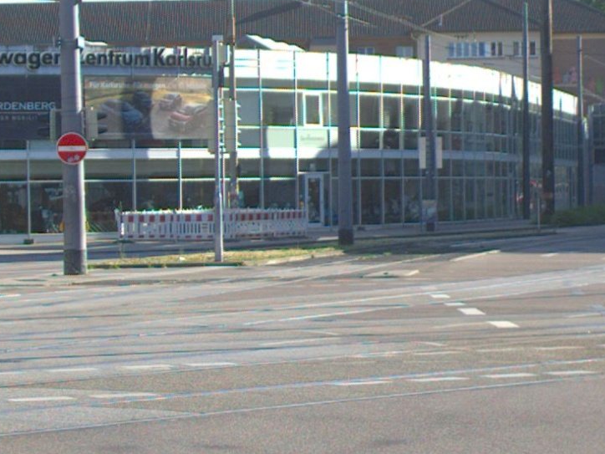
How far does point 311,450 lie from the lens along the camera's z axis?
17616 millimetres

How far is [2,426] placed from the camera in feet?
62.6

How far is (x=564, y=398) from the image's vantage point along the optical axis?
2136 cm

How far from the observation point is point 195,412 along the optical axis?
65.3ft

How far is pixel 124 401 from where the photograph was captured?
21551 millimetres

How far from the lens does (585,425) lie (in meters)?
19.6

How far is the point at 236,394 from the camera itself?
22265 mm

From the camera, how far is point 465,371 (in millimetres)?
24553

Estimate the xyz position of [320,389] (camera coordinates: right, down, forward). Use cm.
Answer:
(14, 126, 2237)

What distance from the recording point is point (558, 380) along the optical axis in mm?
23166

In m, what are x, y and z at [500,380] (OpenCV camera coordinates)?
(1.61, 1.24, 23.43)

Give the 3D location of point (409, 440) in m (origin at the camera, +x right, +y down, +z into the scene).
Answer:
(0.68, 1.36, 18.37)
